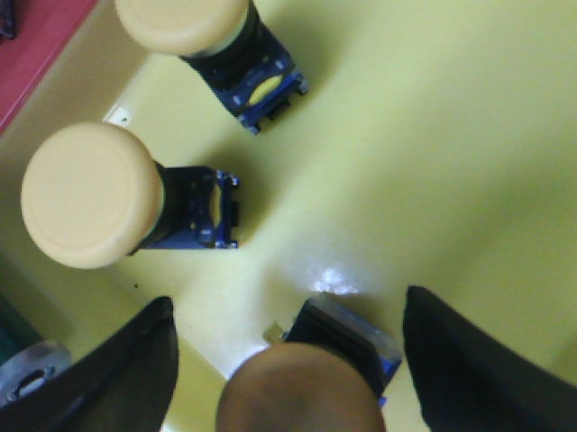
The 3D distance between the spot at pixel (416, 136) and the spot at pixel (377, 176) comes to 22 millimeters.
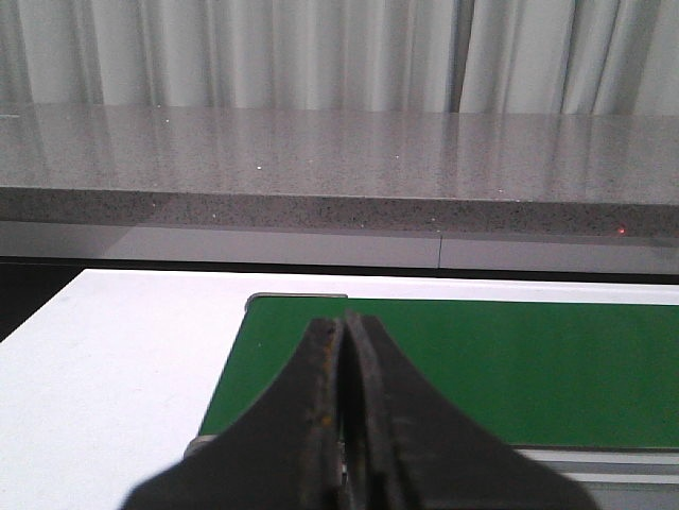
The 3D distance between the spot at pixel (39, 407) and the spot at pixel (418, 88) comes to 954 millimeters.
